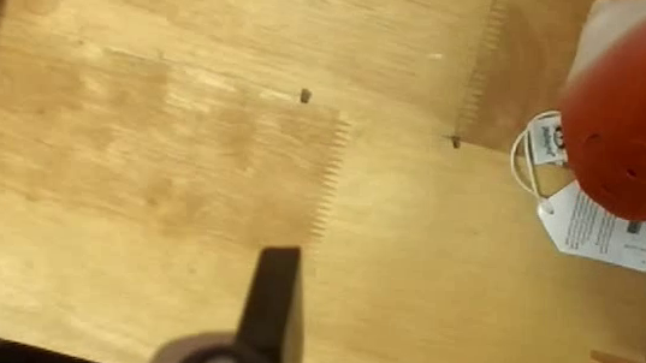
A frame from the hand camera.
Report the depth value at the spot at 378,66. 0.359 m
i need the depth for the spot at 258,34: 0.361 m
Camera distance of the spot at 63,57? 0.373 m
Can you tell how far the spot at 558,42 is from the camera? 0.346 m
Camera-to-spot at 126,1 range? 0.363 m
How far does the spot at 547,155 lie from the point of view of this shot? 0.358 m
